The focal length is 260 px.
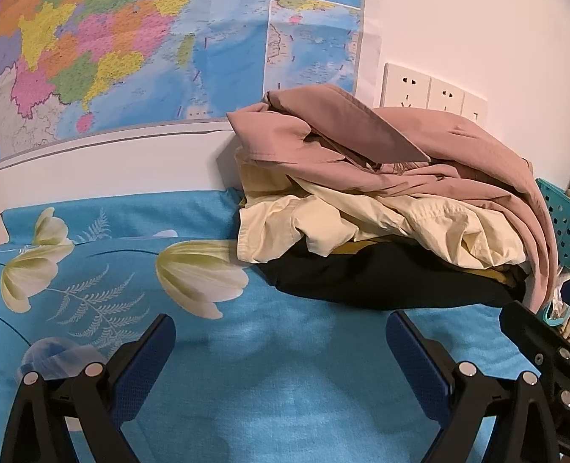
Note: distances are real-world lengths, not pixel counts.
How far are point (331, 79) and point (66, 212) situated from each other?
49.1 cm

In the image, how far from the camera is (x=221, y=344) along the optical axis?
232mm

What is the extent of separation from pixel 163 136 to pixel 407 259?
36.6 centimetres

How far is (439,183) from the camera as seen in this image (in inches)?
10.24

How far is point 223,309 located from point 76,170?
0.342 metres

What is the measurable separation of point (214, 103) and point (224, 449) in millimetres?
391

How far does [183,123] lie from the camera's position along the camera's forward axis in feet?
1.082

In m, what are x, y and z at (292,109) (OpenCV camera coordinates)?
(0.008, -0.134, 0.265)

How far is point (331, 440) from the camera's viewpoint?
0.521ft

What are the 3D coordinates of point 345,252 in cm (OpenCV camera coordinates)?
(7.1, 2.5, 30.1)

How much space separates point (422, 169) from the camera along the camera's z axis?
27.6cm

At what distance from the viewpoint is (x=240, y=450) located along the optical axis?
14.7 cm

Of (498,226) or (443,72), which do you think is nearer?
(498,226)

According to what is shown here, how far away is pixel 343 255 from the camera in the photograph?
0.299 metres

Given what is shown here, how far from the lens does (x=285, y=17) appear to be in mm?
263

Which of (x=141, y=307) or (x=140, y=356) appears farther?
(x=141, y=307)

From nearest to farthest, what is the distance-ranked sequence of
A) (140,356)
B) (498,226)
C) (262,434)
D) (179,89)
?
(140,356)
(262,434)
(498,226)
(179,89)

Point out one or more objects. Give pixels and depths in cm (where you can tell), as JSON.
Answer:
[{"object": "pale yellow shirt", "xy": [363, 221], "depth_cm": 27.5}, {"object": "coloured wall map", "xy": [109, 56], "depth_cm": 24.1}, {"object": "blue floral bedsheet", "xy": [236, 373], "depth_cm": 20.7}, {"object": "black garment", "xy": [384, 276], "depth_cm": 27.3}, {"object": "dusty-pink zip jacket", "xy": [427, 153]}]
